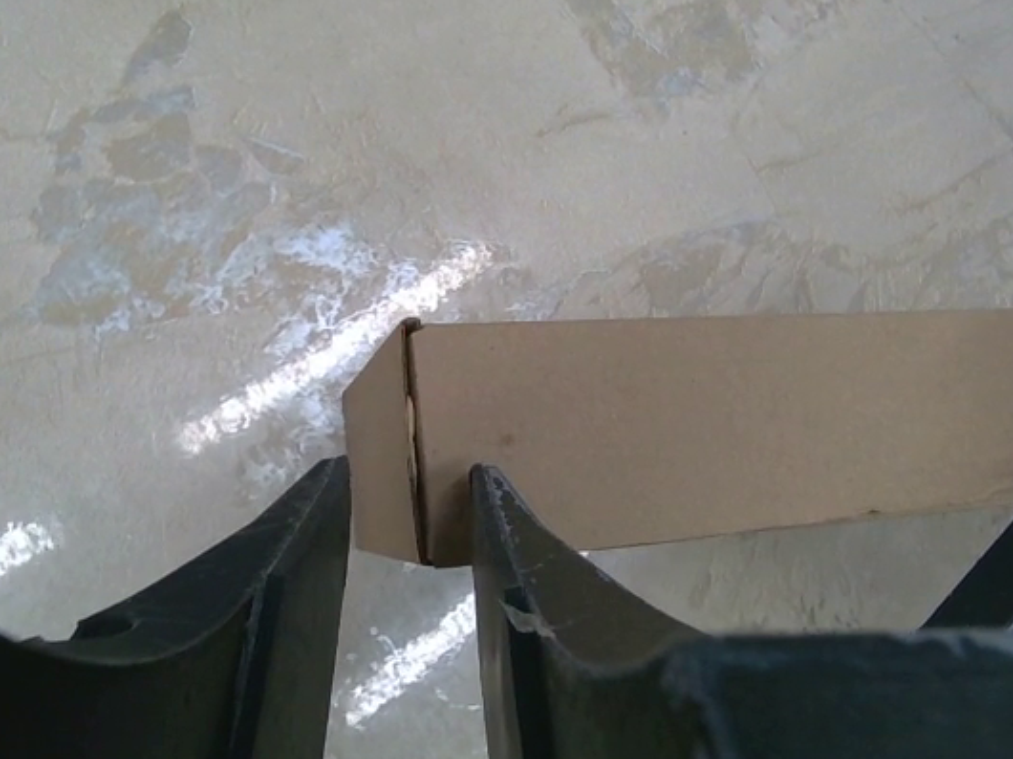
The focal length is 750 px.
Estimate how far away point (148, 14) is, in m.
0.253
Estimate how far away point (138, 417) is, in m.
0.225
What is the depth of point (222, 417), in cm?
23.1
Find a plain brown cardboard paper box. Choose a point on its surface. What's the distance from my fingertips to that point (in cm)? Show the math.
Where the fingertips would meet: at (408, 481), depth ≈ 14.8 cm
Plain brown cardboard paper box: at (639, 433), depth ≈ 16.2 cm
Ahead = object depth - fingertip depth = 16.2 - 14.8 = 1.4 cm
Right of the fingertips ≈ 4.9 cm
Down from the fingertips ≈ -0.8 cm
Straight-line distance = √(ahead² + right² + down²) = √(1.4² + 4.9² + (-0.8)²) = 5.2 cm
